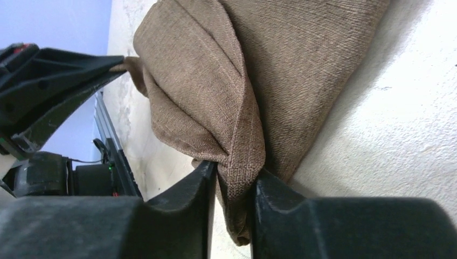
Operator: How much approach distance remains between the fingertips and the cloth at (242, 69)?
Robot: about 3.0 centimetres
